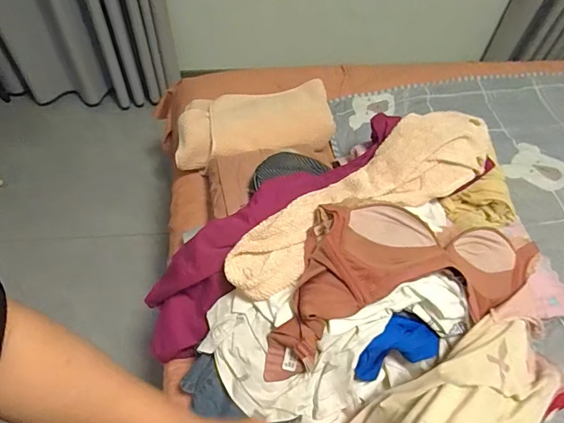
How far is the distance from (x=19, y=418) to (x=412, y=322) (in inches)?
20.01

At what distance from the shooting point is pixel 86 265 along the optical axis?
1484 millimetres

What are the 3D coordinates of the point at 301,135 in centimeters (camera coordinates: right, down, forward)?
(4.6, -18.0, 102.3)

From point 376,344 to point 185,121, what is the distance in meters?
0.623

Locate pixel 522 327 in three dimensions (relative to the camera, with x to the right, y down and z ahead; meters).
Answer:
(0.352, 0.170, 0.643)

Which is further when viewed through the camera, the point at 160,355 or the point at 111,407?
the point at 160,355

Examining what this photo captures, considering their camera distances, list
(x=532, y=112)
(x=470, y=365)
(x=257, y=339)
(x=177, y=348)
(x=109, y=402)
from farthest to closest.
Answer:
(x=532, y=112) > (x=177, y=348) > (x=257, y=339) > (x=470, y=365) > (x=109, y=402)

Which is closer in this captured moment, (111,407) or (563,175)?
(111,407)

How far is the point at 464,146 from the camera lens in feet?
2.619

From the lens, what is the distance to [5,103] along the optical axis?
1921mm

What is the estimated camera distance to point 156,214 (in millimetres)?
1580

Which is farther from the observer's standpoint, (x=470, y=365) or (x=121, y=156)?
(x=121, y=156)

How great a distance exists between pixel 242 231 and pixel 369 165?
0.268m

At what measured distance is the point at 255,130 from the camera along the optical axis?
1.028m

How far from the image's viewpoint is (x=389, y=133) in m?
0.818

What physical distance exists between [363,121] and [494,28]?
1145 millimetres

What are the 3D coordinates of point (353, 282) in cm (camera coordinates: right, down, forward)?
(10.5, 10.5, 63.6)

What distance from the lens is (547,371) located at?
0.707m

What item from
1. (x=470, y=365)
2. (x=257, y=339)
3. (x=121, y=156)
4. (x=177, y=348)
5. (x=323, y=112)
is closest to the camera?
(x=470, y=365)

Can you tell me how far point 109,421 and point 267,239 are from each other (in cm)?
37.5

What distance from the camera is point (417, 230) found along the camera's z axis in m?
0.660

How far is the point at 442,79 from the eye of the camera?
1.210 m

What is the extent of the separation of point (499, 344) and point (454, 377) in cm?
9.5
